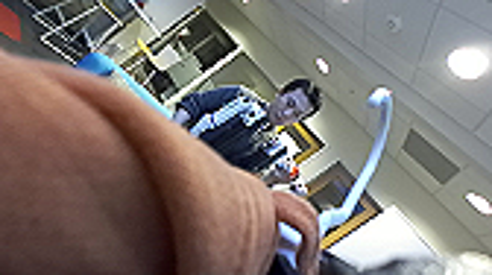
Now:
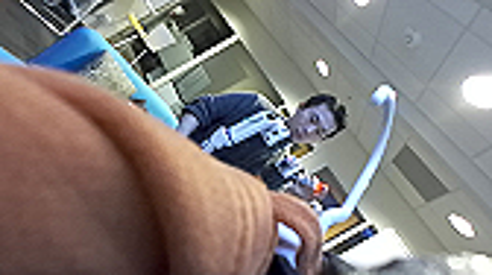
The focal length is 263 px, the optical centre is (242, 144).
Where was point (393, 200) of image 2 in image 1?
[411, 188]
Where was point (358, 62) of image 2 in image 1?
[356, 58]
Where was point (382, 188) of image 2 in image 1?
[397, 178]
